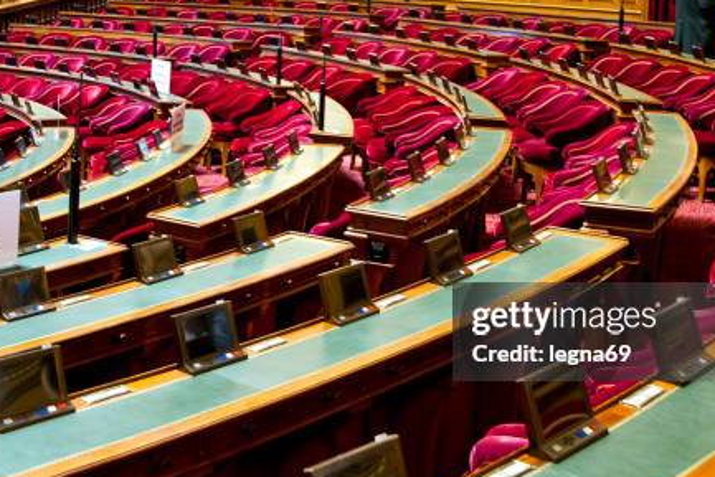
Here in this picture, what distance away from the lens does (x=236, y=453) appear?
321 cm

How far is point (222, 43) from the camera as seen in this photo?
521 inches

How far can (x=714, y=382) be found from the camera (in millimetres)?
3229

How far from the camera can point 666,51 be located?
10.6 meters

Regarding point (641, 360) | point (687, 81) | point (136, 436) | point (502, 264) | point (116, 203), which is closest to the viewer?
point (136, 436)

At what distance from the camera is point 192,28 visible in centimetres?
1425

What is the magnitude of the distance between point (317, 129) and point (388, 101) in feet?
5.97

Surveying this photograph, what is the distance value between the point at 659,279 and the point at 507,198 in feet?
9.56

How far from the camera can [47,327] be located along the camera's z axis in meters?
4.01

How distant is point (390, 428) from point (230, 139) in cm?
653

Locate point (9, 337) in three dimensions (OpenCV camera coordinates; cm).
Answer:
(-106, 30, 390)

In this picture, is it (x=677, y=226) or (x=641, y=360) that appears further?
(x=677, y=226)

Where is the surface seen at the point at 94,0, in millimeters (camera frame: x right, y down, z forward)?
(-3740, -3387, 18214)

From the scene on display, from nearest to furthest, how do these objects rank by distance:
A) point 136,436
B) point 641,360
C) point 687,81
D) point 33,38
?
point 136,436, point 641,360, point 687,81, point 33,38

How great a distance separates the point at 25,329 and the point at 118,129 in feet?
19.8

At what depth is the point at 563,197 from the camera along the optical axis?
6.19m

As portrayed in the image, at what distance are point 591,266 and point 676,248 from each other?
2649mm

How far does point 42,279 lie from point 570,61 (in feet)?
26.0

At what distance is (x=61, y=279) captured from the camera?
4.96 meters

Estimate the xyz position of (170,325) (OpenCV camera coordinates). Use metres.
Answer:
(-0.61, 0.29, 4.22)

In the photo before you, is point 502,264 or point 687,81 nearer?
point 502,264

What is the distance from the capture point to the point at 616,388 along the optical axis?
341 cm
